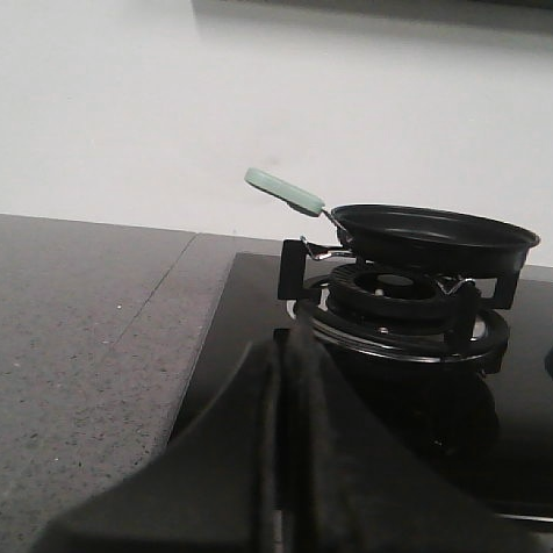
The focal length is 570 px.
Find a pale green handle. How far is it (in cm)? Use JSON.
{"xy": [302, 200], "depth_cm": 41.8}
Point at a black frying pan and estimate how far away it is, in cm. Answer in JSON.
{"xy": [433, 250], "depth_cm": 39.3}
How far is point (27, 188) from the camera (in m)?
0.742
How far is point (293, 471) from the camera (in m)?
0.091
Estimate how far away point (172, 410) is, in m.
0.326
